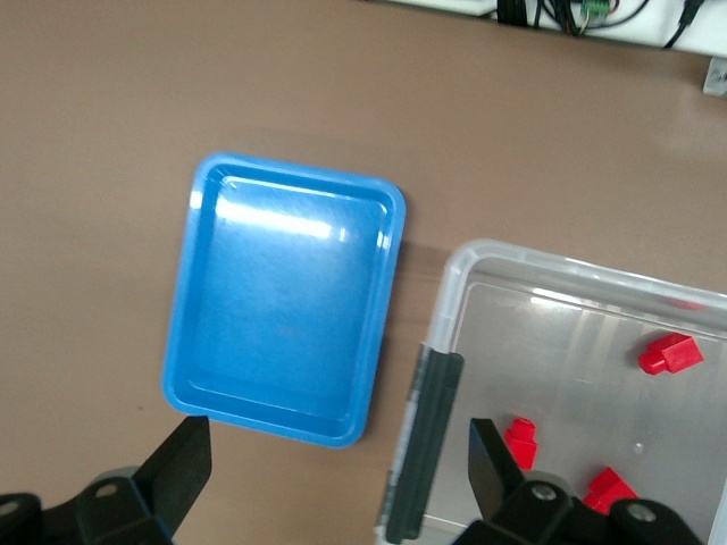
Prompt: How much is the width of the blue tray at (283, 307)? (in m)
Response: 0.265m

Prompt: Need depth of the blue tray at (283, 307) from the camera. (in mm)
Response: 569mm

